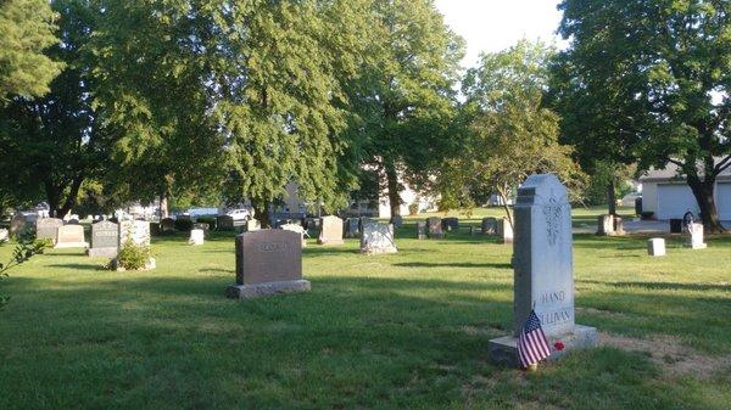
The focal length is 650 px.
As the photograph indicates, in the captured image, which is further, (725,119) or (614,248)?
(725,119)

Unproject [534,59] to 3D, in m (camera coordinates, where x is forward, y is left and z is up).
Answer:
(48.78, -12.66, 10.97)

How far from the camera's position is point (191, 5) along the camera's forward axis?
25.7 metres

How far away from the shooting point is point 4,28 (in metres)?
22.7

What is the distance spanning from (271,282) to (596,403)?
7.25 metres

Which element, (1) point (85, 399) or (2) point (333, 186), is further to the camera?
(2) point (333, 186)

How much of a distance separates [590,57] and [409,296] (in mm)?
20649

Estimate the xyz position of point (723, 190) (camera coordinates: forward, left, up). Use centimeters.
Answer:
(3978, -2188, 89)

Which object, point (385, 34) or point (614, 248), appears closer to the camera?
point (614, 248)

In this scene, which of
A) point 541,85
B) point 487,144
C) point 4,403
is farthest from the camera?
point 541,85

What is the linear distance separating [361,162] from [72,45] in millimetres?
18065

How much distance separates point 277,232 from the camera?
1178cm

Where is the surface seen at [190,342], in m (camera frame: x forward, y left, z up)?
(7.39, 1.99, -1.56)

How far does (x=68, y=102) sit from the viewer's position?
127 ft

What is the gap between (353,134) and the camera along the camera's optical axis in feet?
98.5

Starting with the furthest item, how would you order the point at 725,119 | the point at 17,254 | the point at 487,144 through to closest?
the point at 725,119, the point at 487,144, the point at 17,254

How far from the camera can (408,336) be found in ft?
24.8

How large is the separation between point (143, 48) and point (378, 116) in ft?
43.1

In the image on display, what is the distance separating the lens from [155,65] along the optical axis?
88.9 ft

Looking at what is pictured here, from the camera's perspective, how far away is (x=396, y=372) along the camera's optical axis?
6.02 m

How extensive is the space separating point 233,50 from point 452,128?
16.4 metres

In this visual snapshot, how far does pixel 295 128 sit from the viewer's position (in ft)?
90.6

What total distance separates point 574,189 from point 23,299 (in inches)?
565
